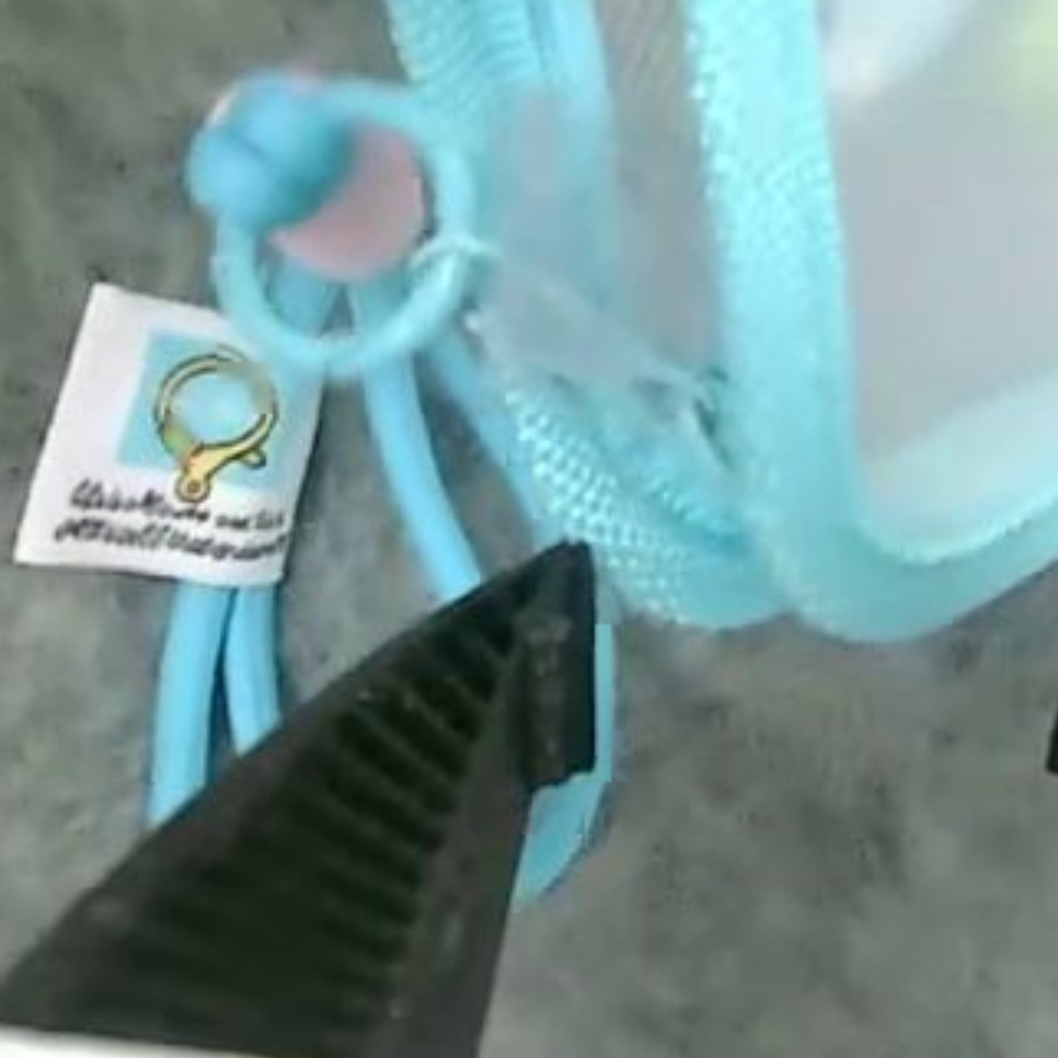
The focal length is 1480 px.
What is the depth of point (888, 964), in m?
0.19
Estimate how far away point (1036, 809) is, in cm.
19.8
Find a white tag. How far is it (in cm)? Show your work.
Position in the image: (175, 451)
Opposite edges: (145, 572), (208, 310)
Size in the image = √((208 - 145)² + (572 - 310)²) = 269 px
True size ≈ 2.9 cm
Depth = focal length × true size / size in the image = 1480 × 2.9 / 269 = 16.0 cm
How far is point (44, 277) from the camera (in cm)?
16.0
